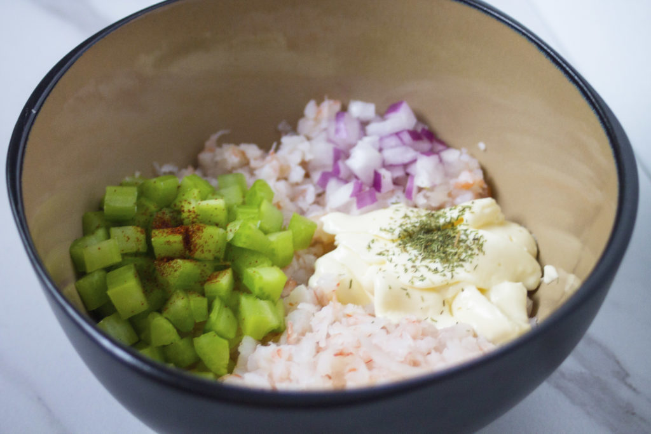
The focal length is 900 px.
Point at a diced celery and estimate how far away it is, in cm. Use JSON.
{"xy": [184, 274], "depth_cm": 23.5}
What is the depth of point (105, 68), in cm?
24.6
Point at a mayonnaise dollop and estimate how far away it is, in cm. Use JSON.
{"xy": [432, 272], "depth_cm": 23.7}
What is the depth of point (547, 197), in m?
0.248
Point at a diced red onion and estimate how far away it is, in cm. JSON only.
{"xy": [364, 161], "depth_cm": 27.1}
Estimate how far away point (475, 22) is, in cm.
25.4
